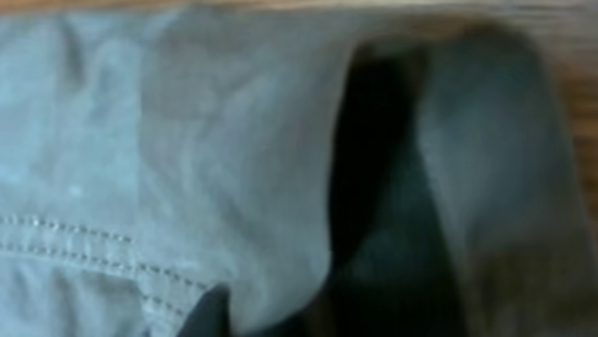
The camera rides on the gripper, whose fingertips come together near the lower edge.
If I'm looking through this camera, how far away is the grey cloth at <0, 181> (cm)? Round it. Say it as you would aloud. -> fourteen centimetres
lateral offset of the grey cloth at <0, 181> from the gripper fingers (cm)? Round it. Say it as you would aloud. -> six centimetres to the left
